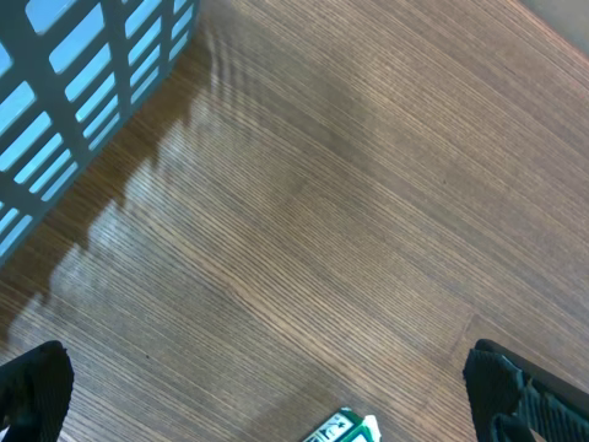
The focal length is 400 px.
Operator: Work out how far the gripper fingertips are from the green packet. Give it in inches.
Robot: 7.2
